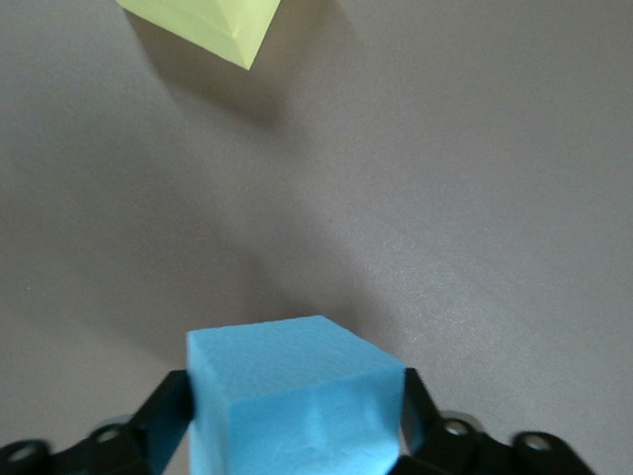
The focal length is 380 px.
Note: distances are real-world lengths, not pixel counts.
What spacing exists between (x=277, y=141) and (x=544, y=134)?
12.2 cm

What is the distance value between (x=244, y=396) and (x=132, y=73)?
0.144 meters

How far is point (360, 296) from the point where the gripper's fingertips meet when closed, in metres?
0.047

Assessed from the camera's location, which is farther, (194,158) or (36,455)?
(194,158)

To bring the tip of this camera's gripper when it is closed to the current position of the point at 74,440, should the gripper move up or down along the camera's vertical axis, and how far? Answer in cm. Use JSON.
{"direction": "down", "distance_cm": 3.3}

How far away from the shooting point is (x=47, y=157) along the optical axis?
0.166m

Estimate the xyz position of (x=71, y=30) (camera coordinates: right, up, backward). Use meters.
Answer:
(-0.106, 0.089, -0.162)

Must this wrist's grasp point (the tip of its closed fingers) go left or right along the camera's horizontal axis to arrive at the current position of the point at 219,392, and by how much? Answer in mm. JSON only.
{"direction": "left", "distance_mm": 17}

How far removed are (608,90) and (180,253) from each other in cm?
20.8

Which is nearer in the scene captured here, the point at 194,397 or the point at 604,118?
the point at 194,397

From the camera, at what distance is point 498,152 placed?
17.4 cm

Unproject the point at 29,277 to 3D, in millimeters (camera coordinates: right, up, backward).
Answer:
(-129, -17, -169)

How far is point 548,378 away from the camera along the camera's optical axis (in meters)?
0.184

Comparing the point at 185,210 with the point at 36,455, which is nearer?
the point at 36,455

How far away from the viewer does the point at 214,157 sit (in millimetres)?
169

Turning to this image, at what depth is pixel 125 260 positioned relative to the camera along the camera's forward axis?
0.170 m

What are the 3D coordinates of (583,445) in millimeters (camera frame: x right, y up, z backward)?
(130, -102, -188)

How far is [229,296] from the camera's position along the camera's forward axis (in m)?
0.173

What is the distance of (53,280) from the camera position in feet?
0.556

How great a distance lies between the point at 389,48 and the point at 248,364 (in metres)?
0.143

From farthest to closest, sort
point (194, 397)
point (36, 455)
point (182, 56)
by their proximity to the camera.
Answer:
point (182, 56), point (194, 397), point (36, 455)

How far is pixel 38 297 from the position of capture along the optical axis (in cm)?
17.0

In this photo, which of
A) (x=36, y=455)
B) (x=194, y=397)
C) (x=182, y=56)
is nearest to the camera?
(x=36, y=455)

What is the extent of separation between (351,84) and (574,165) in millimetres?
109

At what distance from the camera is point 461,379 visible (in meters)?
0.182

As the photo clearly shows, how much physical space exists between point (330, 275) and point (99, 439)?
0.343 feet

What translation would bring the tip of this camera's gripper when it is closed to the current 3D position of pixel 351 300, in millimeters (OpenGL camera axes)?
(26, 31, -13)
